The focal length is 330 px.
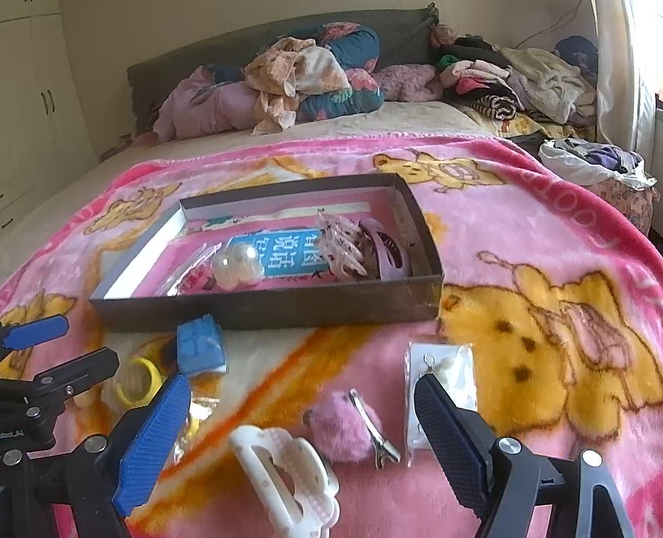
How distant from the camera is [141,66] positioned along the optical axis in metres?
1.755

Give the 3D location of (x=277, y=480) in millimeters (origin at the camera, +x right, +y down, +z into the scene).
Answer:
(-24, 102, 131)

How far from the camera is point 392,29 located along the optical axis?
5.137 ft

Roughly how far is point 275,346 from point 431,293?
0.385ft

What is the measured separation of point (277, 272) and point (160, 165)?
696 mm

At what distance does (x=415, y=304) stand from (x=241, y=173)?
1.626 feet

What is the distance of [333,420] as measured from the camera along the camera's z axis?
14.6 cm

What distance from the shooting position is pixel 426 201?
0.404 meters

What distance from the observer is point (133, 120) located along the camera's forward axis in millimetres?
2132

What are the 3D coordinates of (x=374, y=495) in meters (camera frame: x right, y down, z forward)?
(0.024, 0.114, 0.135)

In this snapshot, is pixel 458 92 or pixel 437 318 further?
pixel 458 92

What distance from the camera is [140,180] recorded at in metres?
0.715

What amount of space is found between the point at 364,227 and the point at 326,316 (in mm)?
97

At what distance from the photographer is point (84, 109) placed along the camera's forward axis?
2.031 metres

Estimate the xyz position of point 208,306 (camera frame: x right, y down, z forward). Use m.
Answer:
(-0.091, 0.027, 0.229)

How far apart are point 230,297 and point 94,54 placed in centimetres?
307.0

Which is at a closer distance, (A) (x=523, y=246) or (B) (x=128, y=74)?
(A) (x=523, y=246)

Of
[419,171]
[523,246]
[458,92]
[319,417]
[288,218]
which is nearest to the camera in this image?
[319,417]

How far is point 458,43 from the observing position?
4.754 feet

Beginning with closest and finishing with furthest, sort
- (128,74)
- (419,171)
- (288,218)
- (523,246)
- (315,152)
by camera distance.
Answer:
(523,246), (288,218), (419,171), (315,152), (128,74)

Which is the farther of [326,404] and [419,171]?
[419,171]

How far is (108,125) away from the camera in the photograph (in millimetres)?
2147

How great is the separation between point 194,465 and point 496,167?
0.564 meters
